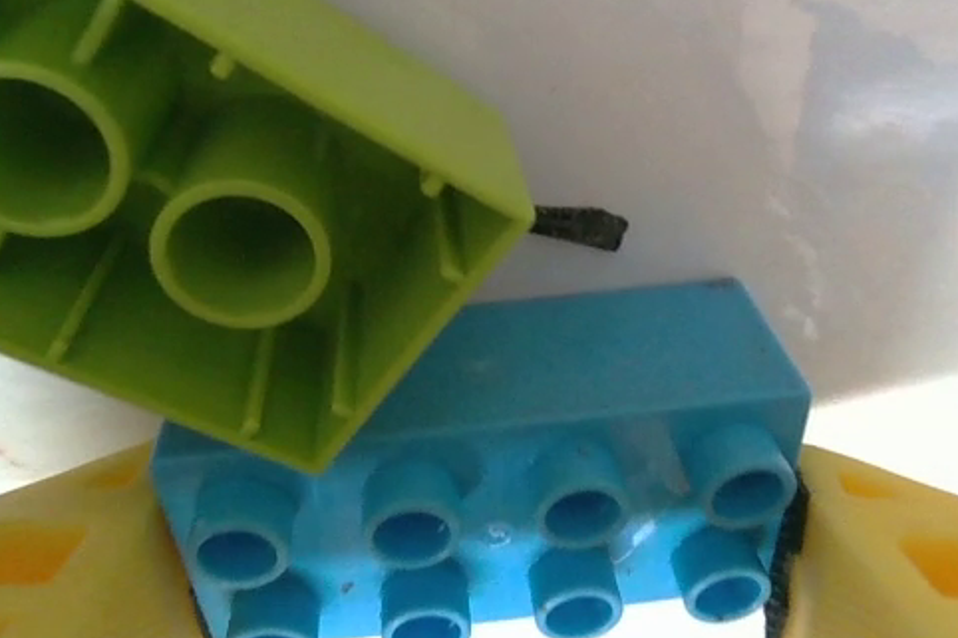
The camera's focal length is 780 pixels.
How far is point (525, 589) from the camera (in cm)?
8.7
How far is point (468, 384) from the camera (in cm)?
7.8
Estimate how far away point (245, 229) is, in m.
0.069
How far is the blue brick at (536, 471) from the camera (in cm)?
7.7
